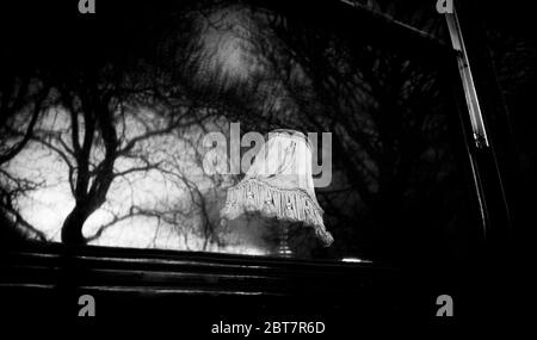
Judging by the image, how wide do you think the fringed lampshade is?
20.2 cm
Longest visible extent of the lamp fringe trim?
24.1 cm
At what distance from the camera does the fringed lampshade appear?
93.7 cm
depth of the lamp fringe trim
91.8 cm
